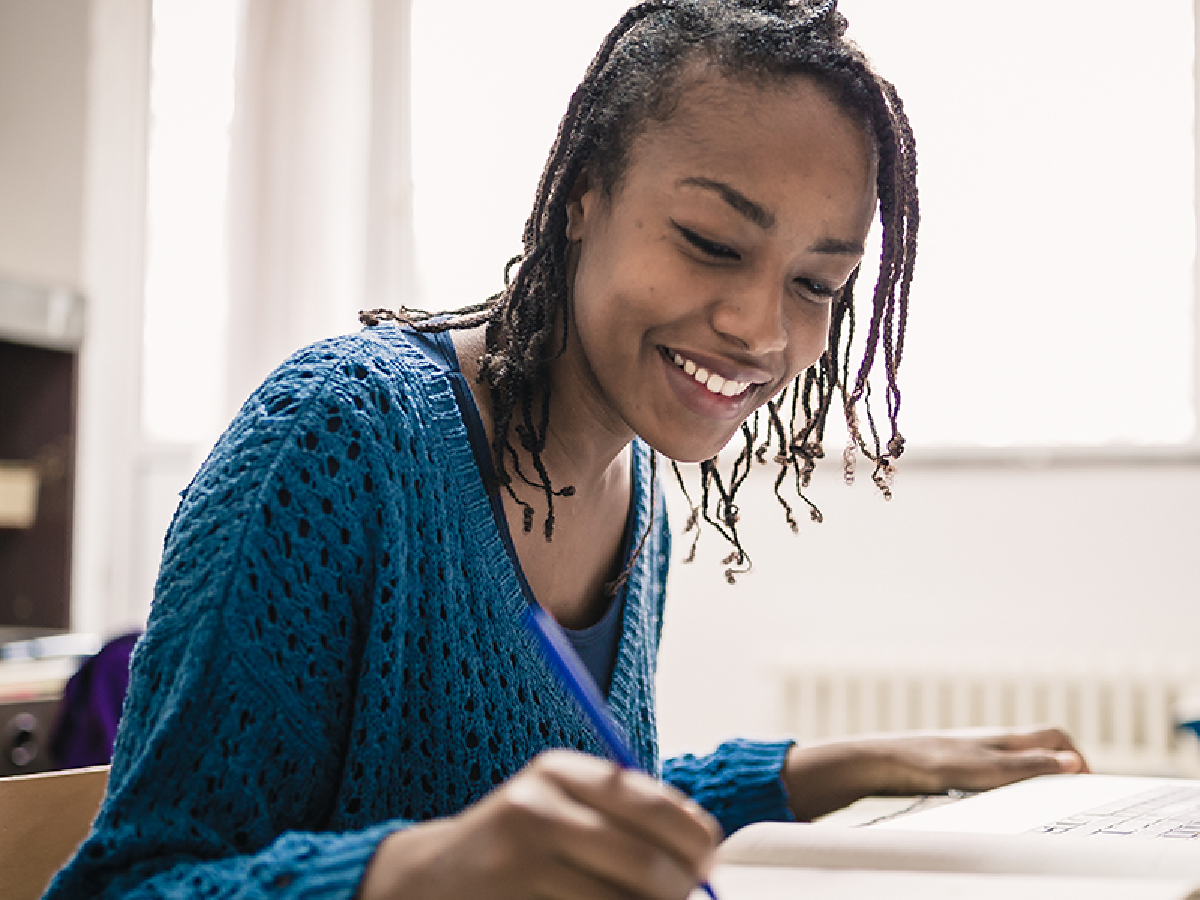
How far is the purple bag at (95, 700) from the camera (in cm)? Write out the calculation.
Edges: (106, 643), (76, 768)
True size ≈ 16.7 cm
Size in pixels = √((106 - 76)² + (768 - 643)²) = 129 px
Focal length ≈ 1270 px
Depth = focal length · true size / size in pixels = 1270 · 16.7 / 129 = 164.4 cm
